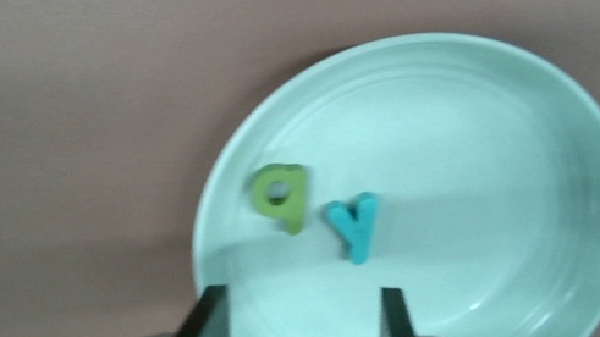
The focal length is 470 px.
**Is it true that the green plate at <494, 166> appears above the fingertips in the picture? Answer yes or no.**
Yes.

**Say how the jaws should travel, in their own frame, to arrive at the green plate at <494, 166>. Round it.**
It's 9 cm right, 4 cm up and 7 cm forward.

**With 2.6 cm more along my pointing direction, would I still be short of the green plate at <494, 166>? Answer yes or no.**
Yes

